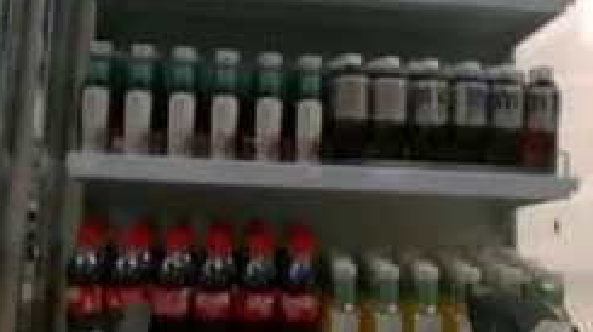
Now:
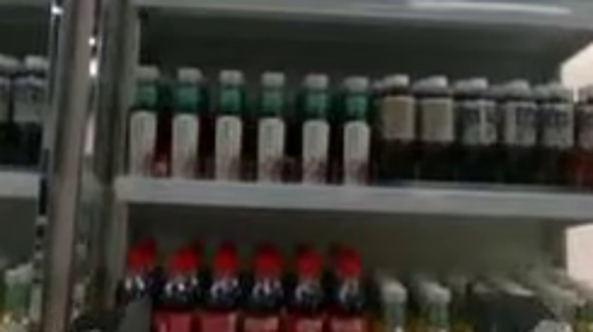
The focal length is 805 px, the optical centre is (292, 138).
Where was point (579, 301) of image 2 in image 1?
[525, 278]
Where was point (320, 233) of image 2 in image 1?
[272, 210]
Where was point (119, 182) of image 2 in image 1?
[71, 158]
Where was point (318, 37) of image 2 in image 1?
[272, 15]
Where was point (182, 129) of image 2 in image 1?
[135, 105]
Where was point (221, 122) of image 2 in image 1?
[174, 99]
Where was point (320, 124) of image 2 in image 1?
[273, 102]
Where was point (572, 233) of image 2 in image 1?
[521, 213]
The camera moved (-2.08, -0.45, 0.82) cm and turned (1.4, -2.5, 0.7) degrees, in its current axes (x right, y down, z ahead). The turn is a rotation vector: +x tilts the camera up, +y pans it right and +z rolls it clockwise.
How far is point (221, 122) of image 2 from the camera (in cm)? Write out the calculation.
Same point in image 1: (174, 99)
Lens distortion: small
Without the rotation = (174, 99) rotated by (-1.4, 2.5, -0.7) degrees = (209, 120)
Shift in x = 209 - 221 = -12 px
Pixels from centre = 209 - 292 = -83 px
Depth = (focal length · move right - pixels from centre · move ahead) / shift = (805 · (-2.08) - (-83) · 0.82) / (-12) = (-1674.4 - (-68.06)) / (-12) = -1606.34 / (-12) = 133.9 cm
